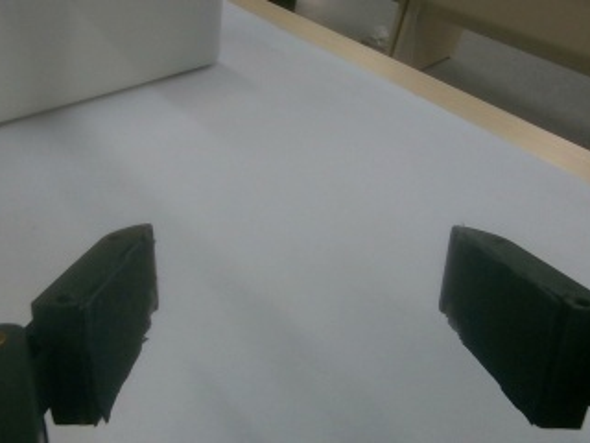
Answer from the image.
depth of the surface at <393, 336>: 221 millimeters
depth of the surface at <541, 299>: 73 millimeters
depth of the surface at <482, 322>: 87 millimeters
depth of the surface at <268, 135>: 334 millimeters
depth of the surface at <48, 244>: 231 millimeters
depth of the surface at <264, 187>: 289 millimeters
